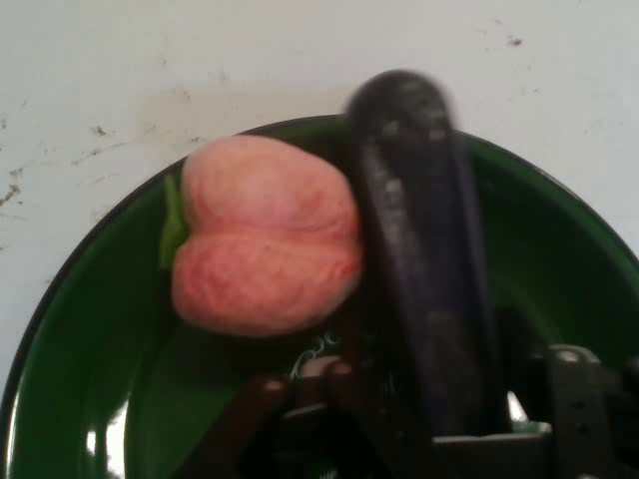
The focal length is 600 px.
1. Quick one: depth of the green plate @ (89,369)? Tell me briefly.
In this image, the depth of the green plate @ (89,369) is roughly 21.8 cm.
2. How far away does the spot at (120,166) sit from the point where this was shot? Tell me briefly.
The z-distance from the camera to the spot at (120,166) is 27.1 cm.
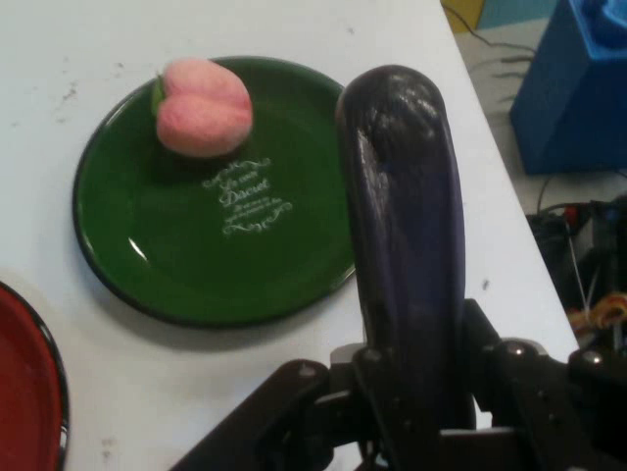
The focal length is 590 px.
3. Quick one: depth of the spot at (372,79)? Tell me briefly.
In this image, the depth of the spot at (372,79) is roughly 18.1 cm.
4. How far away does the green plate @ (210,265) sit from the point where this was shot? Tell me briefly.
The z-distance from the camera to the green plate @ (210,265) is 40.8 cm.
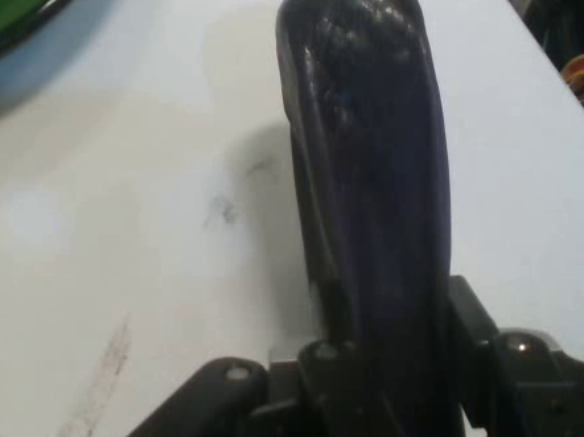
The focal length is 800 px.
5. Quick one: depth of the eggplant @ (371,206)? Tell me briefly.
In this image, the depth of the eggplant @ (371,206) is roughly 17.7 cm.
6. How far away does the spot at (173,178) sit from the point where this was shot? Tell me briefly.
The z-distance from the camera to the spot at (173,178) is 25.5 cm.
